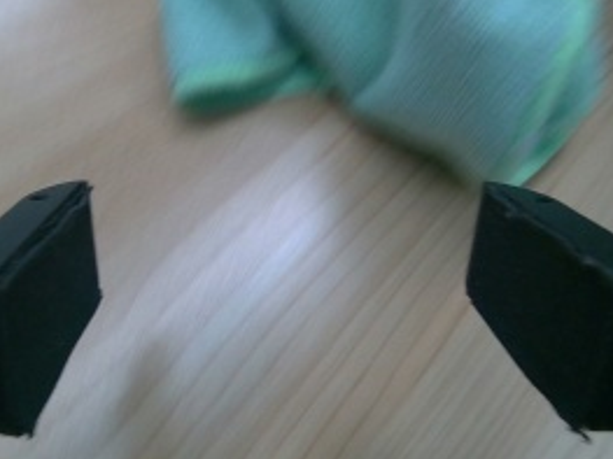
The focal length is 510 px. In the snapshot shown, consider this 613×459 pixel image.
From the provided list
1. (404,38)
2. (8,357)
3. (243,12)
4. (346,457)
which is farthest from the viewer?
(243,12)

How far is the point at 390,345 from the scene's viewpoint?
150 millimetres

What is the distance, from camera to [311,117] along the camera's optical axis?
183 millimetres

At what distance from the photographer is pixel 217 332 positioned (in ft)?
0.469

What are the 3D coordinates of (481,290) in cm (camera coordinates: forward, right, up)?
(10.5, 3.4, -1.2)

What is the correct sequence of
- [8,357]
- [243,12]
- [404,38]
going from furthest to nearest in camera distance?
[243,12], [404,38], [8,357]

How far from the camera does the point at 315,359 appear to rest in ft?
0.473

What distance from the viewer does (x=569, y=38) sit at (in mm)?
147

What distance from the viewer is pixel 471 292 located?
109mm

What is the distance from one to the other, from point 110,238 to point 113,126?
4.3 cm

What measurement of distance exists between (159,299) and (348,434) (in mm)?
64

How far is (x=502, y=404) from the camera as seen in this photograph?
0.148 metres

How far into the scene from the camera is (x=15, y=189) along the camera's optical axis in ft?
0.498

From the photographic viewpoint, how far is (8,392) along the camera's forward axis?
2.71 inches

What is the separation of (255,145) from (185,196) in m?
0.031

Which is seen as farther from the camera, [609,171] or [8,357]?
[609,171]

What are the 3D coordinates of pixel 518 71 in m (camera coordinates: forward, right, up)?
(0.148, 0.059, 0.045)

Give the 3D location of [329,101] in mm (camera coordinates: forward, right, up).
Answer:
(187, 8, 47)

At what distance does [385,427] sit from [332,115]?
0.105 metres

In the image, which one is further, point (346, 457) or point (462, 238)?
point (462, 238)

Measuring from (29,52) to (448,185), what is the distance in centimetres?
16.0

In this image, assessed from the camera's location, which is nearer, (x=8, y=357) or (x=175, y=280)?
(x=8, y=357)

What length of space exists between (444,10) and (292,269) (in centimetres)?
8.8
